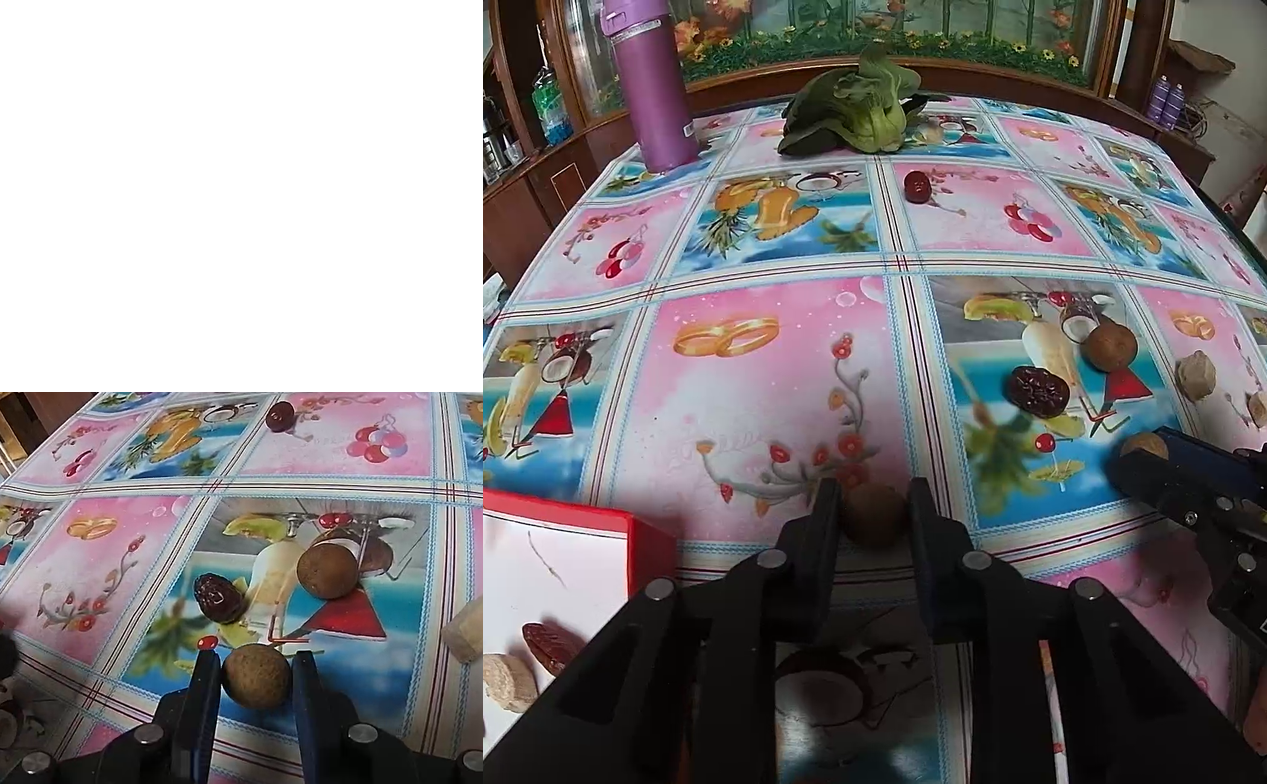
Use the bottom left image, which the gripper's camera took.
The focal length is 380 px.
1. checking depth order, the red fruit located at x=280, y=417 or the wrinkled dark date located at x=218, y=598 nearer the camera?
The wrinkled dark date.
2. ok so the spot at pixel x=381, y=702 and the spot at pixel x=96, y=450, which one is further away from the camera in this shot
The spot at pixel x=96, y=450.
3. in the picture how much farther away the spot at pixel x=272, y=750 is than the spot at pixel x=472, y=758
Around 6.4 centimeters.
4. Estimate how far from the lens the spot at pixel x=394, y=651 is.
Around 13.7 centimeters.
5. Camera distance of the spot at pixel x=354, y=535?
Around 17.9 centimeters.
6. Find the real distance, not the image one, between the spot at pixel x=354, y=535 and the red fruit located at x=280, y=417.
Around 13.0 centimeters.
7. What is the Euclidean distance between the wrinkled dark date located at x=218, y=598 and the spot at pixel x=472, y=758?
Around 11.9 centimeters.
